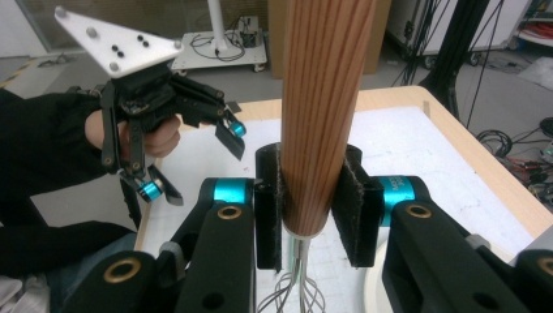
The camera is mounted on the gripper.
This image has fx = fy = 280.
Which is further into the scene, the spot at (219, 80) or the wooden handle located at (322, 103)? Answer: the spot at (219, 80)
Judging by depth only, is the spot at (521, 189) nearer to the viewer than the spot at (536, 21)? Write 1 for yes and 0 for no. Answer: 1
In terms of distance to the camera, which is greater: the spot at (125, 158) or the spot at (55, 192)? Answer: the spot at (55, 192)
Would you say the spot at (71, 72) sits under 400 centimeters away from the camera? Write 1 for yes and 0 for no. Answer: 1
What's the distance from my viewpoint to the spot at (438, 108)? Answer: 60.2 centimeters
